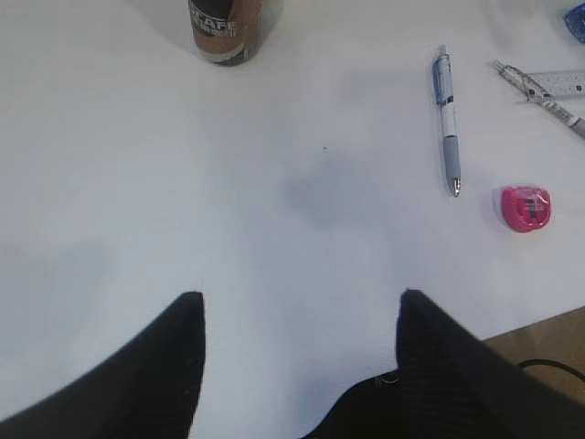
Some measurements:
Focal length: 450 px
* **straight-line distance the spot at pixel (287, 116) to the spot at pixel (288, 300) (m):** 0.16
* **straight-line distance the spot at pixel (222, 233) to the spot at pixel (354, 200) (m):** 0.12
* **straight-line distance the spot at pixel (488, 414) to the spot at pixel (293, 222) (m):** 0.31
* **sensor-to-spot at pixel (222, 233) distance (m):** 0.37
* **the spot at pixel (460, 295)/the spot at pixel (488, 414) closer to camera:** spot at pixel (488, 414)
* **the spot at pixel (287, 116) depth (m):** 0.40
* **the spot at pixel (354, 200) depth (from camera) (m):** 0.39
